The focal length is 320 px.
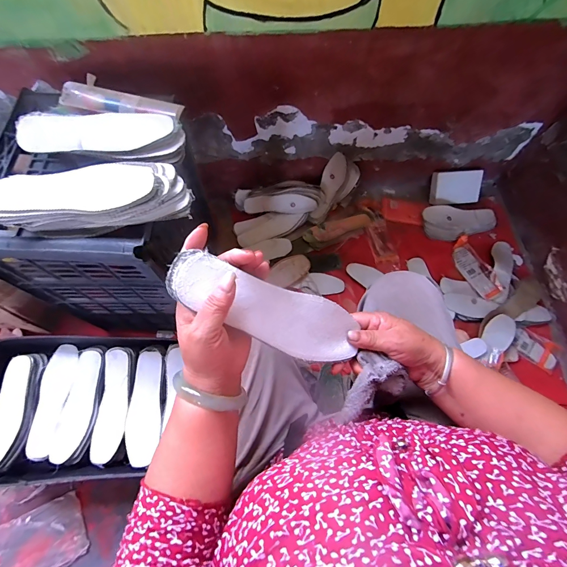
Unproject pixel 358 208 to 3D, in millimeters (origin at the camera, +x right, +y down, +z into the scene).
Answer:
(243, -245, 1031)

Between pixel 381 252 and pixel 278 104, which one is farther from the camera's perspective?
pixel 381 252

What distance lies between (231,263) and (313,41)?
23.29 inches

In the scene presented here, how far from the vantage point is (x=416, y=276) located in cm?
50.2

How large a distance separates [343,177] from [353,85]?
0.842ft

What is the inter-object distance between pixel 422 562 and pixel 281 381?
0.286 meters

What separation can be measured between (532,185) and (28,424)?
1458 millimetres

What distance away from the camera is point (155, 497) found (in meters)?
0.284

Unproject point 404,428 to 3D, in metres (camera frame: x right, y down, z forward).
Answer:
(0.121, 0.145, 0.315)

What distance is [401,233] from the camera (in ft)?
3.295

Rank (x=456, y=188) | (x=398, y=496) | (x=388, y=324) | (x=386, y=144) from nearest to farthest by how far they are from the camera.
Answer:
(x=398, y=496)
(x=388, y=324)
(x=386, y=144)
(x=456, y=188)

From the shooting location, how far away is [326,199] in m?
1.016

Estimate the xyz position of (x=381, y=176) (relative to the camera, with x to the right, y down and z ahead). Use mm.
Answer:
(324, -352, 1043)

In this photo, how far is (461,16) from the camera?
2.078ft

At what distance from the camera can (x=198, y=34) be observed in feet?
2.001

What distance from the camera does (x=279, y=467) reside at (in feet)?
0.980

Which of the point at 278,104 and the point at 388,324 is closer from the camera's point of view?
the point at 388,324

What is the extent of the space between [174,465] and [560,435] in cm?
37.9

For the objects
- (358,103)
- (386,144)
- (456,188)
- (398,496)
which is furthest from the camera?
(456,188)

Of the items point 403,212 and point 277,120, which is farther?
point 403,212

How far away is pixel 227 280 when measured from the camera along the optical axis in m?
0.278

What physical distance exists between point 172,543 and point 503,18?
102.4 centimetres

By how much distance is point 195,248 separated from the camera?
0.297m
